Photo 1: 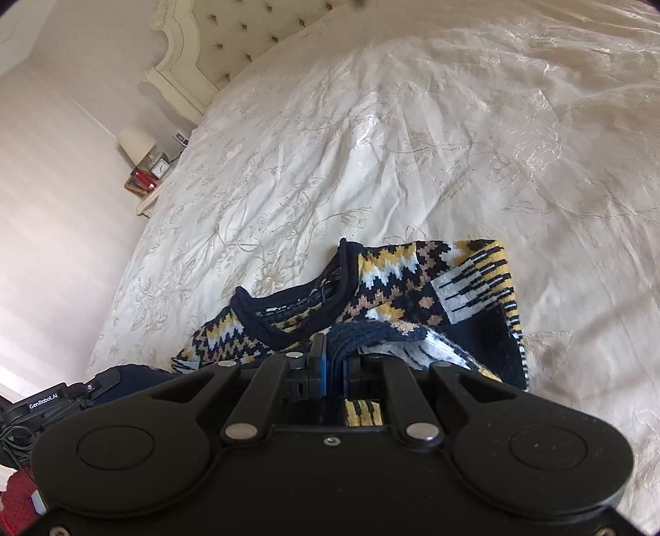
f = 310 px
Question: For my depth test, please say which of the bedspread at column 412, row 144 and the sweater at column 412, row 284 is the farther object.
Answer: The bedspread.

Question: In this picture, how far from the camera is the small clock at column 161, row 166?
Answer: 1546 millimeters.

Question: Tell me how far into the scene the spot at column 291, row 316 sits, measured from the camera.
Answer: 339 millimeters.

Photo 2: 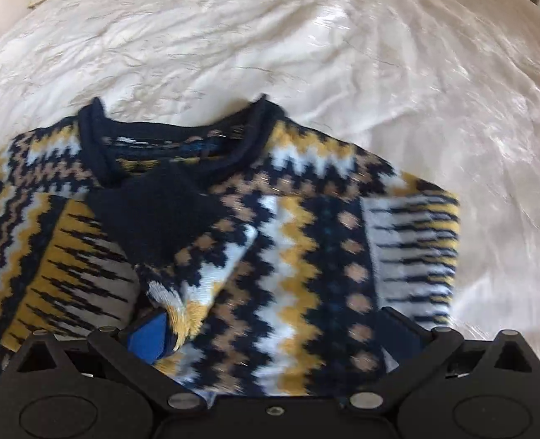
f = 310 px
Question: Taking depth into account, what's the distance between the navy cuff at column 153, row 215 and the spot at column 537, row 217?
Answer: 286 millimeters.

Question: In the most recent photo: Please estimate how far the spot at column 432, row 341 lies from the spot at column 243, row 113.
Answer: 210 millimeters.

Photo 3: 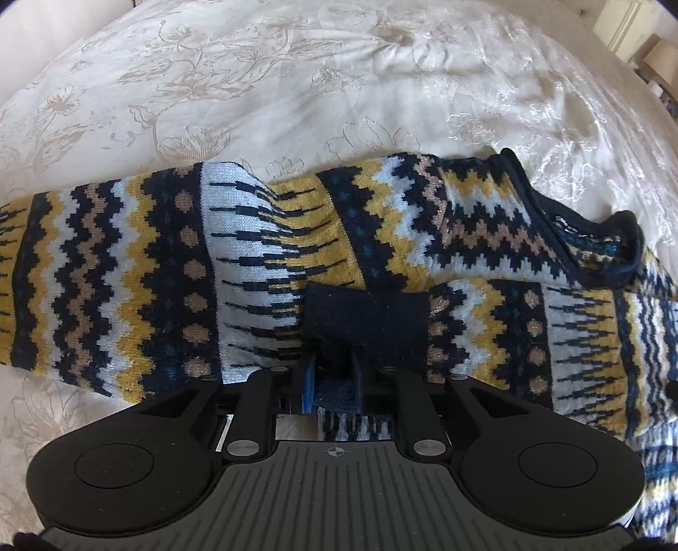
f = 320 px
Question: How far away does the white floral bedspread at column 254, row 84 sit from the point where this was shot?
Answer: 220 millimeters.

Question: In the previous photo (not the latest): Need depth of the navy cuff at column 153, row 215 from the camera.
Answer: 178 millimeters.

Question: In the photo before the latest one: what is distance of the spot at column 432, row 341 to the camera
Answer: 81 millimeters.

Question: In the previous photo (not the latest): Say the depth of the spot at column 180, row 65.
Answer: 283 millimeters.

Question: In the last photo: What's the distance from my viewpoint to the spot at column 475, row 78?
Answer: 274 millimeters.

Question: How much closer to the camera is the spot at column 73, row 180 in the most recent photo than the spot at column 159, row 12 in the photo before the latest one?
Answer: 220 millimeters.

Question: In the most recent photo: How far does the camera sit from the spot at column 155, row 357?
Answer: 132 millimeters.

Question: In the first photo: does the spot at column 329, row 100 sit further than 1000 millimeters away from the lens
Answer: No.

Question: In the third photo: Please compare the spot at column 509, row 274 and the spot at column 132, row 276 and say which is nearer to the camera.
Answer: The spot at column 132, row 276.

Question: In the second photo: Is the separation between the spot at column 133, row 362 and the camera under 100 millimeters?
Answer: Yes.

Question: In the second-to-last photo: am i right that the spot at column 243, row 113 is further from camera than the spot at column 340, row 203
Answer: Yes.

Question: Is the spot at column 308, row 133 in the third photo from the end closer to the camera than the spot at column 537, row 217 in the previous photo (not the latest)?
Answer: No.

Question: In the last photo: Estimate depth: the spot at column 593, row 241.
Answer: 203 millimeters.

